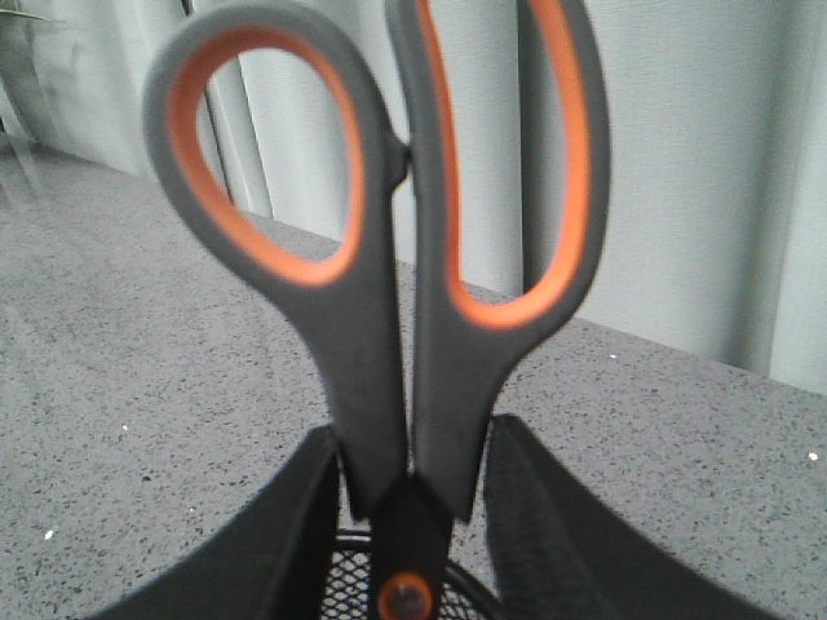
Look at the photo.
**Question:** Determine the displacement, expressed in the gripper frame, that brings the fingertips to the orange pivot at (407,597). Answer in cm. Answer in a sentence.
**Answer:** Move 0.3 cm left, 1.7 cm down and 1.3 cm back.

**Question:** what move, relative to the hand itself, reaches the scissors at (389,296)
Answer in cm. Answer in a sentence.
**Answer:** The fingertips need to go 0.5 cm left, 3.8 cm up and 1.1 cm back.

